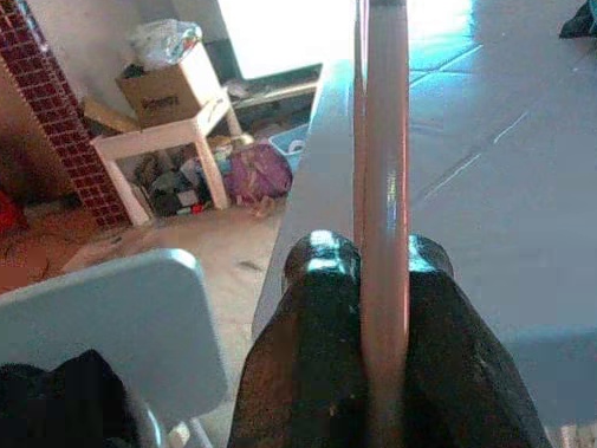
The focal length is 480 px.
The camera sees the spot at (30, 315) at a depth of 43 centimeters.
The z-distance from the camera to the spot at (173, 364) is 45 centimeters.
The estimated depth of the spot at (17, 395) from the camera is 37 centimeters.
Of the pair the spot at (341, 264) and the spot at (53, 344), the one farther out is the spot at (53, 344).
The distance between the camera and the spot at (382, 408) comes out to 6 centimeters.
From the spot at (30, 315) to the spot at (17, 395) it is 8 centimeters.
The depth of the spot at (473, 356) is 6 centimeters.
